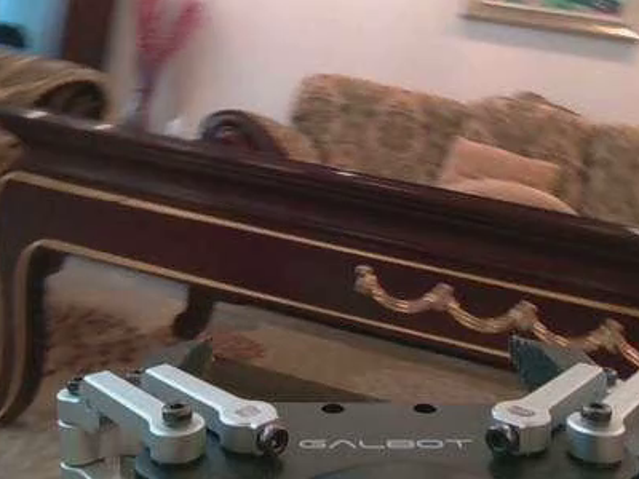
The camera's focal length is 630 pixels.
Estimate how far from the lens the spot at pixel (248, 181) is. Don't use digits.
three feet
What's the z-distance of the spot at pixel (499, 0) from the camera? Don't use digits.
nine feet
If you measured from the camera, would the spot at pixel (3, 436) or the spot at pixel (507, 0) be closer?
the spot at pixel (3, 436)
Between the spot at pixel (312, 11) and the spot at pixel (599, 152), which is at greater depth?
the spot at pixel (312, 11)
The spot at pixel (218, 8) is how far from the camera? Don't use digits.
ten feet
dist the spot at pixel (3, 436) to the spot at pixel (599, 152)? Don't use digits.
eight feet
